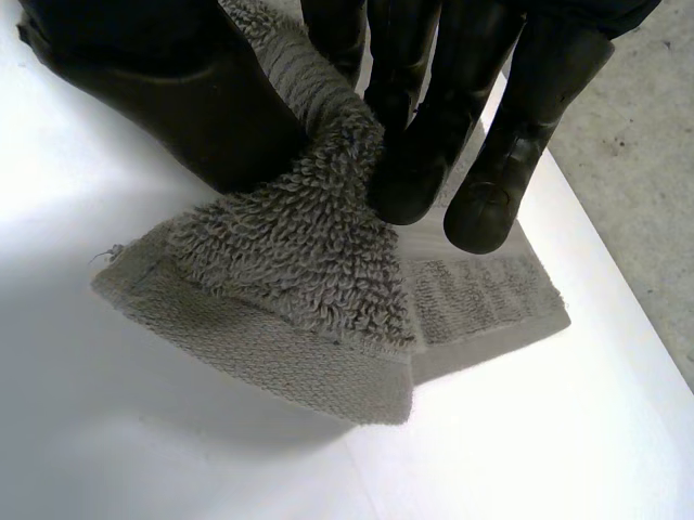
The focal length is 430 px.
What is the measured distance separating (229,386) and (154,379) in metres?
0.03

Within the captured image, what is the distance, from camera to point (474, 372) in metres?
0.25

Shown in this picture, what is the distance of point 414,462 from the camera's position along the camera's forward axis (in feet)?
0.64

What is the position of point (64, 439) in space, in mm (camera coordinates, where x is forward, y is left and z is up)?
(124, 82, -54)

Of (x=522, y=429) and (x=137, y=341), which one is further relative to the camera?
(x=522, y=429)

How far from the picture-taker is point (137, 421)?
136 mm

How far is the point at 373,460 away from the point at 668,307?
54.1cm

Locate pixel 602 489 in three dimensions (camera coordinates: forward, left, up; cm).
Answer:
(28.8, -17.7, -15.9)

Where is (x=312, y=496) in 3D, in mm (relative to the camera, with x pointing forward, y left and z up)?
(159, 11, -90)

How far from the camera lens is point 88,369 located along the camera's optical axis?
0.439ft

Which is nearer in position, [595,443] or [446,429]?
[446,429]

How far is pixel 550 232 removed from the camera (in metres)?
0.46

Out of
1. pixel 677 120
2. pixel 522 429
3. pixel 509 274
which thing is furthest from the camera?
pixel 677 120

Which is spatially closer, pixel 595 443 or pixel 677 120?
pixel 595 443

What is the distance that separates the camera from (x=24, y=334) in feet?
0.42

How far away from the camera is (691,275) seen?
1.710ft

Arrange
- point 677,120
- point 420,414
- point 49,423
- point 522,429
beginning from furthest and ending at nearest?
point 677,120, point 522,429, point 420,414, point 49,423

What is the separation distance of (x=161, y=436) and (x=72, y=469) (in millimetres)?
25

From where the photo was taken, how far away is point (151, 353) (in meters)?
0.14

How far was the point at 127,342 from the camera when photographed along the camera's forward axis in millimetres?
143

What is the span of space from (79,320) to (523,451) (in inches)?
9.48

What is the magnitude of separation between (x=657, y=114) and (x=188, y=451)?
2.036ft

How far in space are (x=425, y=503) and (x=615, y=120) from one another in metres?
0.55
